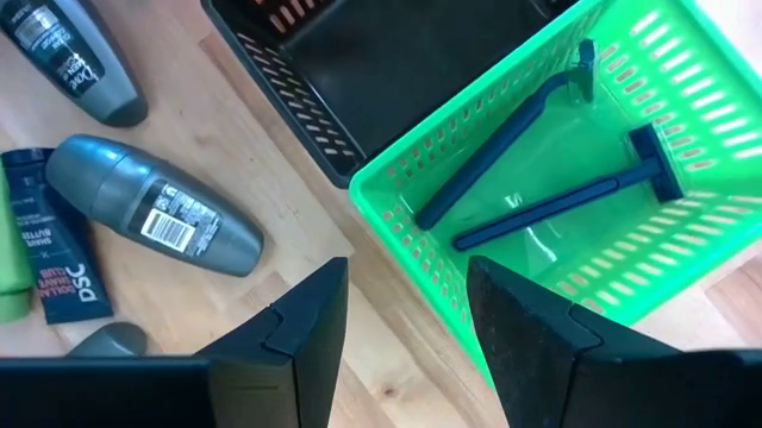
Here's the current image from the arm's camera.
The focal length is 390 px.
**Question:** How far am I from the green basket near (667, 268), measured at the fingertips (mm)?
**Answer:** 119 mm

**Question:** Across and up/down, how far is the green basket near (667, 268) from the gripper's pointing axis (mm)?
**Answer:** right by 108 mm / down by 21 mm

